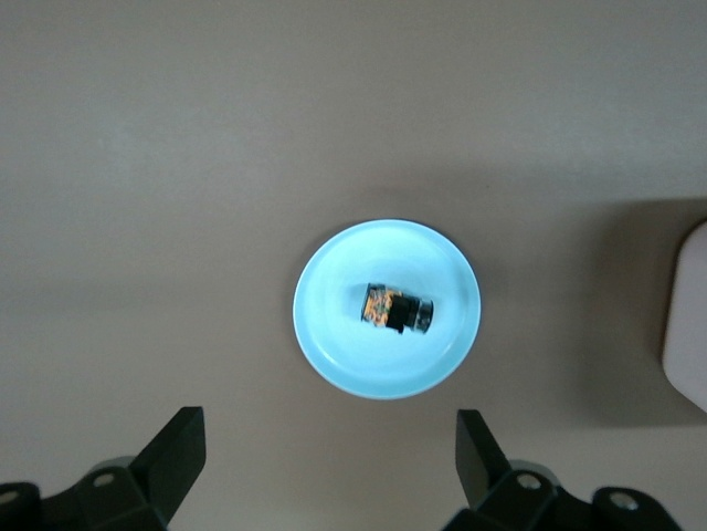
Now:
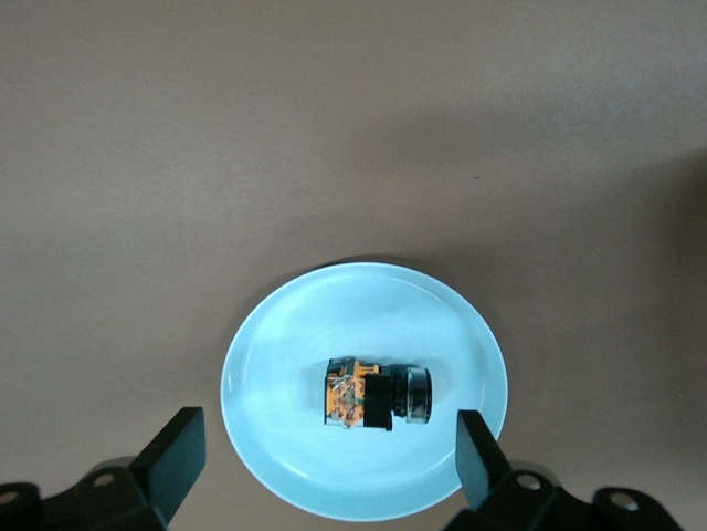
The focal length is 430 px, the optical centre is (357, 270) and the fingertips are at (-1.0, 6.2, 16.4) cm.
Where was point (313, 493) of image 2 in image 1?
[339, 374]
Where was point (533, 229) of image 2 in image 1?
[515, 225]
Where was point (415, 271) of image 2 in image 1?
[439, 233]
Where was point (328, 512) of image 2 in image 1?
[350, 388]
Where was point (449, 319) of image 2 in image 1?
[450, 272]
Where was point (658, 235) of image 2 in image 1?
[592, 247]
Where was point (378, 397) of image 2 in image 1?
[398, 310]
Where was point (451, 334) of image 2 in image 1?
[449, 282]
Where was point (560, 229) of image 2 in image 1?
[532, 228]
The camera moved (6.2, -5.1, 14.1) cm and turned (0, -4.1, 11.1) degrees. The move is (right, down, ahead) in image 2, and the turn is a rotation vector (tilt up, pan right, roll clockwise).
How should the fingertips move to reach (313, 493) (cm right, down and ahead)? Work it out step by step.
In image 1: (339, 374)
Lens distortion: small
Without the rotation = (339, 374) rotated by (0, 4.1, -11.1) degrees = (390, 373)
Parallax in y = 373 − 493 = -120 px
Pixels from centre = 373 − 270 = 103 px
Depth = (focal length × move down − pixels from centre × move ahead) / parallax = (430 × (-5.1) − 103 × 14.1) / (-120) = (-2193 − 1452.3) / (-120) = -3645.3 / (-120) = 30.4 cm
Right of the camera ≈ -3.1 cm
Down from the camera ≈ 16.0 cm
Offset = (right, down, depth) − fingertips = (-3.1, 16.0, 30.4) − (-1.0, 6.2, 16.4) = (-2.1, 9.8, 14.0) cm
Is that point where the fingertips would close? no
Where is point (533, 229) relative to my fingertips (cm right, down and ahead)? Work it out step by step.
In image 1: (515, 225)
Lens distortion: small
Without the rotation = (515, 225) rotated by (0, 4.1, -11.1) degrees = (539, 190)
Parallax in y = 190 − 229 = -39 px
Pixels from centre = 190 − 270 = -80 px
Depth = (focal length × move down − pixels from centre × move ahead) / parallax = (430 × (-5.1) − (-80) × 14.1) / (-39) = (-2193 − (-1128)) / (-39) = -1065 / (-39) = 27.3 cm
Right of the camera = (x − centre x) × depth / focal length = (533 − 357) × 27.3 / 430 = 11.2 cm
Down from the camera = (y − centre y) × depth / focal length = (229 − 270) × 27.3 / 430 = -2.6 cm
Offset = (right, down, depth) − fingertips = (11.2, -2.6, 27.3) − (-1.0, 6.2, 16.4) = (12.2, -8.8, 10.9) cm
Is that point where the fingertips would close? no
